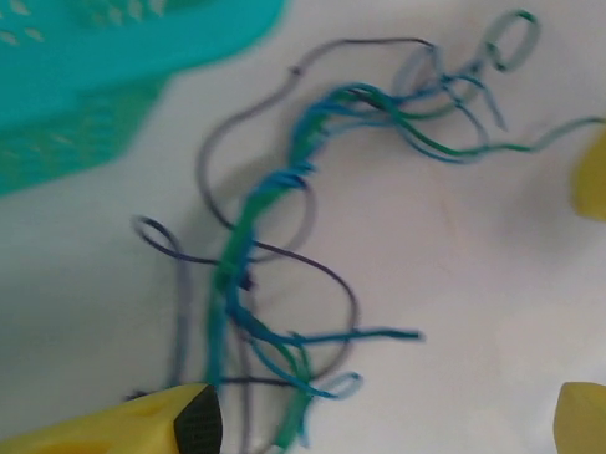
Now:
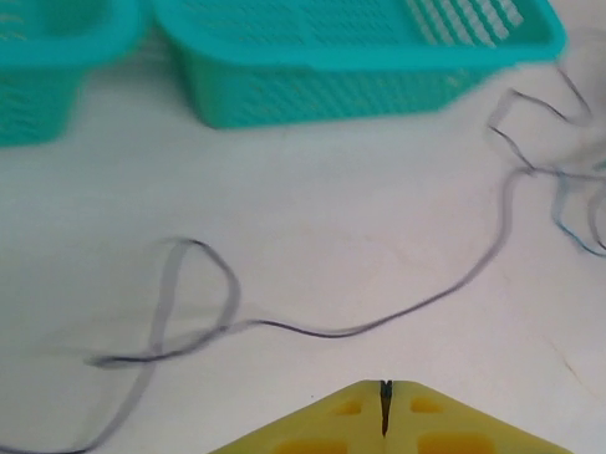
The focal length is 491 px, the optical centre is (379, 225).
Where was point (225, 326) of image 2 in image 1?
out of view
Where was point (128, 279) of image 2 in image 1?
out of view
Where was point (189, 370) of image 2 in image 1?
out of view
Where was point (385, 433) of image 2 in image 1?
on the gripper
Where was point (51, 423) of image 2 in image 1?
out of view
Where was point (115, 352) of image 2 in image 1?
out of view
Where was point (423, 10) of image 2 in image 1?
out of view
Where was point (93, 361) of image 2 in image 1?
out of view
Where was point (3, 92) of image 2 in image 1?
out of view
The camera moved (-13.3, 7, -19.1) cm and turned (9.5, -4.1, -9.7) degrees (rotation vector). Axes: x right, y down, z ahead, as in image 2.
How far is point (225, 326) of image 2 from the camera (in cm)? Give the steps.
Same point in image 1: out of view, so can't triangulate
Depth by eye ≈ 25.8 cm
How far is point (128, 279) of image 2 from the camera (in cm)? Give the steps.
Same point in image 1: out of view, so can't triangulate
Depth by eye ≈ 24.9 cm
